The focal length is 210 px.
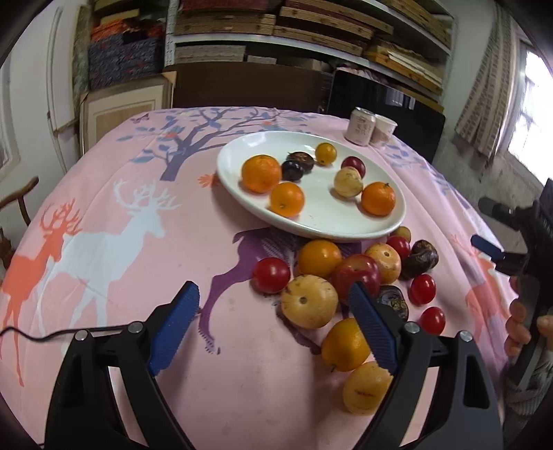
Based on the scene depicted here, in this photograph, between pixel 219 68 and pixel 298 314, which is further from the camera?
pixel 219 68

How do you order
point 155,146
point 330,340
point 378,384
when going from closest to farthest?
point 378,384, point 330,340, point 155,146

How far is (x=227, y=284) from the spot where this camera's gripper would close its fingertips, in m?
0.058

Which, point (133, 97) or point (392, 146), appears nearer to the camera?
point (392, 146)

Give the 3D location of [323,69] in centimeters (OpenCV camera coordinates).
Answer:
(31.1, -98.0, 102.3)

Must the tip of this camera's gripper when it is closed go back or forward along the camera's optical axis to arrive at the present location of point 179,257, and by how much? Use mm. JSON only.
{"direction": "forward", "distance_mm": 51}

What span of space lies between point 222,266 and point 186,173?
16.6cm

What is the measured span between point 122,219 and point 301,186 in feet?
0.743

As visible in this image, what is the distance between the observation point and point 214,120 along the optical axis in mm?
449

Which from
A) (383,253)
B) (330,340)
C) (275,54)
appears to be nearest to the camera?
(330,340)

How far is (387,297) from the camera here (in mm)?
155

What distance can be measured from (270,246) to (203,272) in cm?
7.0

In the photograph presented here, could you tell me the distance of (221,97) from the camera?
97.9 cm

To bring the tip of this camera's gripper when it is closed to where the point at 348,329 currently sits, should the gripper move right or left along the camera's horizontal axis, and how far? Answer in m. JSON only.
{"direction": "right", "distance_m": 0.051}

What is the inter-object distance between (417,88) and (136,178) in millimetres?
1712

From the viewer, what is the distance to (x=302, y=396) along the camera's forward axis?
0.367 feet

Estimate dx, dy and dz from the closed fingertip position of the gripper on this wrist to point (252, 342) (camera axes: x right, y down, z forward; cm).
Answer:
(-1.5, 4.9, 0.8)

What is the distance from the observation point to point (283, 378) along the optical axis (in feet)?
0.397

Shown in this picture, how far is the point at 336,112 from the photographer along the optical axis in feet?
3.439

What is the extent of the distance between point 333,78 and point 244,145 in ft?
3.277

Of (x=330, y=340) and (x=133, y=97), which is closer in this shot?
(x=330, y=340)

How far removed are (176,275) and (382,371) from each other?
174 mm

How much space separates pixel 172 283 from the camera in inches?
6.35

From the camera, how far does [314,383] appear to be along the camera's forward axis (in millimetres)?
120

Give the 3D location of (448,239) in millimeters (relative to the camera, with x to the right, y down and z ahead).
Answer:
(277, 19, 250)

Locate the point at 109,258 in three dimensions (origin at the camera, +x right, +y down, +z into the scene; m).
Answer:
(-0.157, 0.029, 0.158)

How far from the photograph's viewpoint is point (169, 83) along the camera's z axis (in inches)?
33.04
